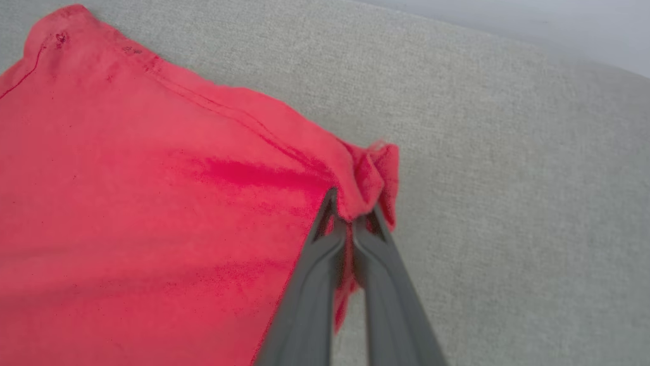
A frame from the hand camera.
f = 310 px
> Of the two, the spot at column 58, row 150 and the spot at column 60, row 347, which one is farther back?
[A] the spot at column 60, row 347 [B] the spot at column 58, row 150
B
> What's the depth to the spot at column 426, row 277?
[A] 20.2 centimeters [B] 41.4 centimeters [C] 84.9 centimeters [D] 9.8 centimeters
A
> What distance separates the spot at column 210, row 133 from the camera?
[A] 32.7 centimeters [B] 49.9 centimeters [C] 76.0 centimeters [D] 21.5 centimeters
D
> the camera and the spot at column 173, row 164 less than 53 centimeters apart?
[A] No [B] Yes
B
> I need the actual distance from the spot at column 426, row 277 to the spot at column 58, row 150, not the on-screen one.
[A] 12.6 centimeters [B] 8.6 centimeters [C] 18.4 centimeters [D] 27.1 centimeters
D
> Need depth of the spot at column 7, row 157 from the camera.
[A] 22.4 centimeters [B] 94.8 centimeters [C] 46.1 centimeters [D] 194.9 centimeters
A
